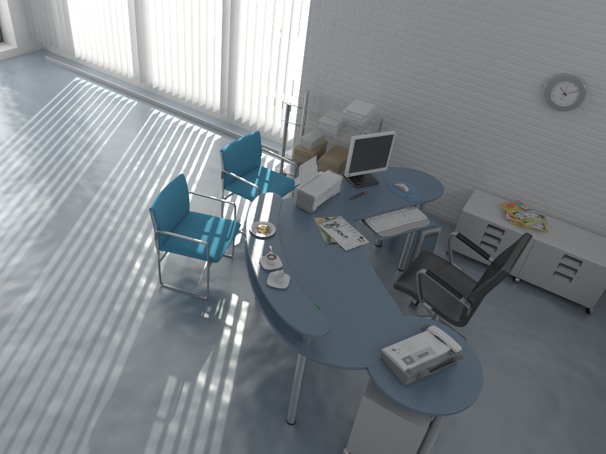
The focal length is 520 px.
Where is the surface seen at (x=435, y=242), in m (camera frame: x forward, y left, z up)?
(4.33, -1.10, -0.13)

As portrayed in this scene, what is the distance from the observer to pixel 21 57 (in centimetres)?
692

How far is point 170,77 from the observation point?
616cm

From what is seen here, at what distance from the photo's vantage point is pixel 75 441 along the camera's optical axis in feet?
9.68

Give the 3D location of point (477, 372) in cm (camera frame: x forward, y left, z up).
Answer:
(271, -90, -75)

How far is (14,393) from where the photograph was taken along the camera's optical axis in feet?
10.3

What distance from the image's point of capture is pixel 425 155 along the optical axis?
4.86 m

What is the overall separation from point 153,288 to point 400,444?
2.14m

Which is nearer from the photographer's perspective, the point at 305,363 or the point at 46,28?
the point at 305,363

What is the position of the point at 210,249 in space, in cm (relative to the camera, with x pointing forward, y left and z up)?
(375, 66, -16)

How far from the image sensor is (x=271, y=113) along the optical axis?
571 cm

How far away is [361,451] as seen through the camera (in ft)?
9.67

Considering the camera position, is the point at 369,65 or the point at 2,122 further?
the point at 2,122

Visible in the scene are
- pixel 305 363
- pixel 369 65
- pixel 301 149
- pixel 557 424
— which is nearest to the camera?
pixel 305 363

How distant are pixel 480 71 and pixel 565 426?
106 inches

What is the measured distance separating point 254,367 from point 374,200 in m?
1.46

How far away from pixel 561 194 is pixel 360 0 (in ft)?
7.74

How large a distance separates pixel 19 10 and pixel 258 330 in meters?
5.69

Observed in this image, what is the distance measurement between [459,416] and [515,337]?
37.0 inches

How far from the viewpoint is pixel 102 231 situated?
14.4 ft

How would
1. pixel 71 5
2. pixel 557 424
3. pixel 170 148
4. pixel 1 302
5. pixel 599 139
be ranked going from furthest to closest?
pixel 71 5 > pixel 170 148 > pixel 599 139 > pixel 1 302 > pixel 557 424

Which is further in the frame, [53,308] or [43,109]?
[43,109]

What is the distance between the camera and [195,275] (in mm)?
4101
